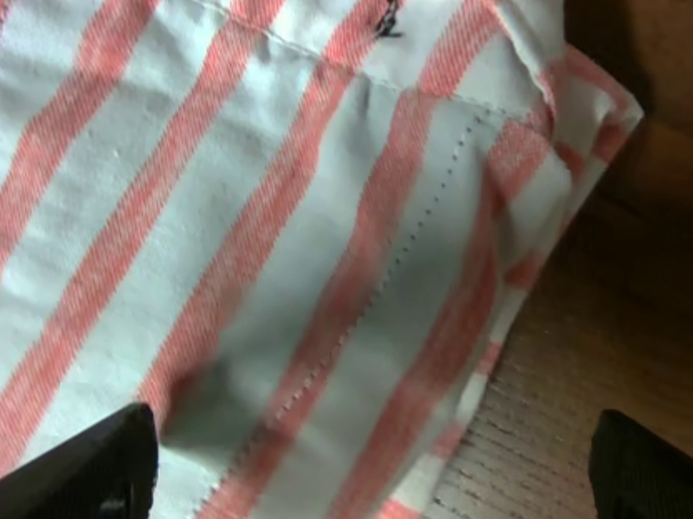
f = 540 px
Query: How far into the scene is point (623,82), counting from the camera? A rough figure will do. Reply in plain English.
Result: Point (623,82) appears at a camera distance of 0.12 m.
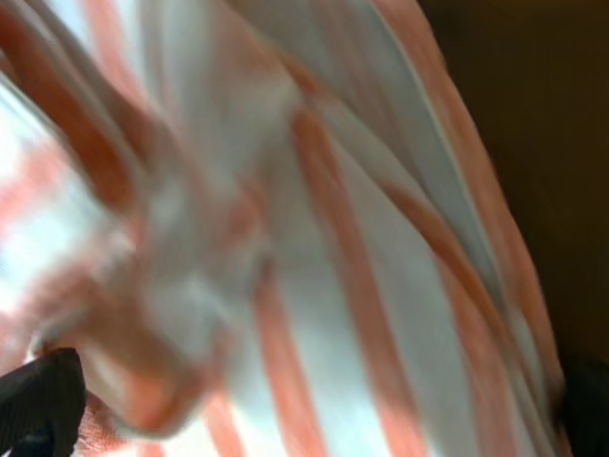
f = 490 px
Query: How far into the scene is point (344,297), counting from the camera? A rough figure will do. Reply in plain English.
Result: Point (344,297) appears at a camera distance of 0.09 m.
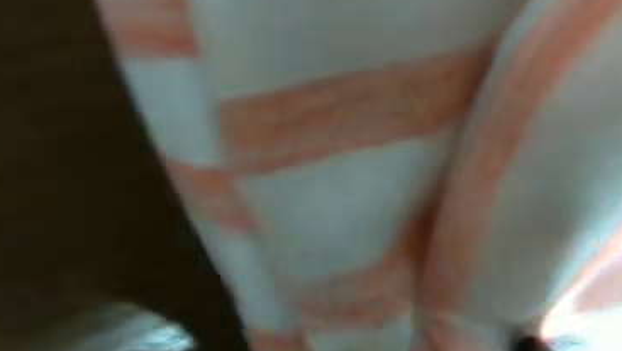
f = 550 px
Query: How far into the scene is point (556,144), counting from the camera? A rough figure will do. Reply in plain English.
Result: Point (556,144) appears at a camera distance of 0.08 m.
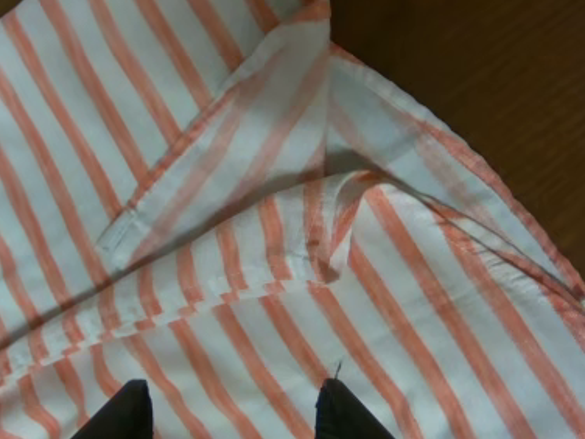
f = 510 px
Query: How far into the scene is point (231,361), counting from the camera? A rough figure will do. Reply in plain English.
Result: Point (231,361) appears at a camera distance of 0.23 m.
